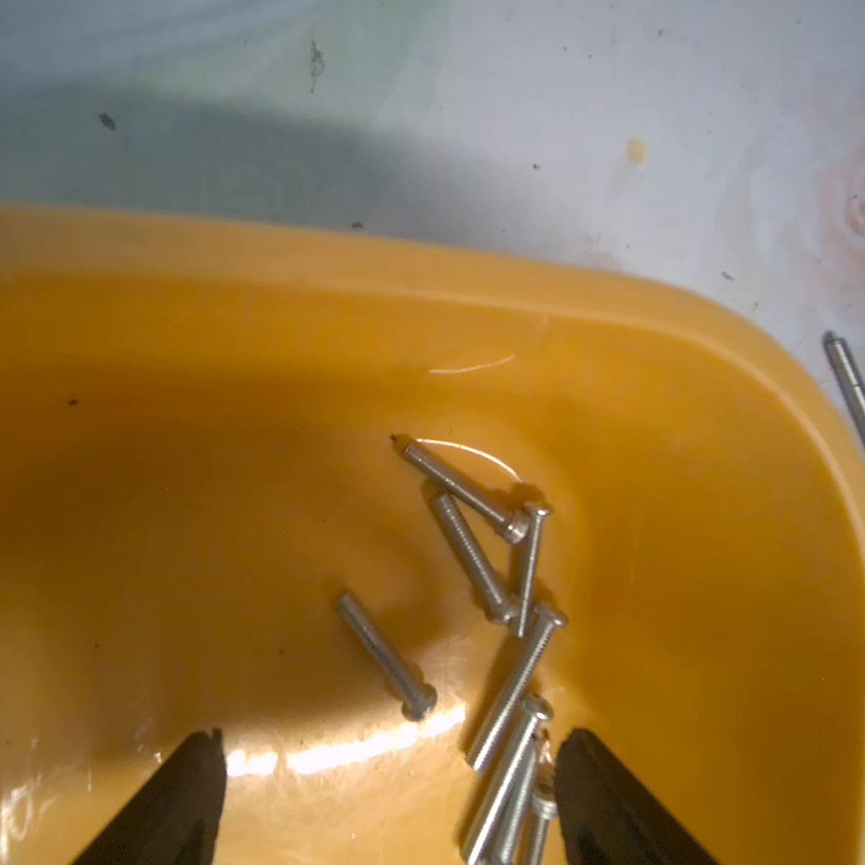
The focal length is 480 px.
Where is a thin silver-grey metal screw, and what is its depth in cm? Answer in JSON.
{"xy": [419, 695], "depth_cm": 11.7}
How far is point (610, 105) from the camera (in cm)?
12.5
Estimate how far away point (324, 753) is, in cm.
11.5
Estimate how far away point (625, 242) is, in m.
0.13
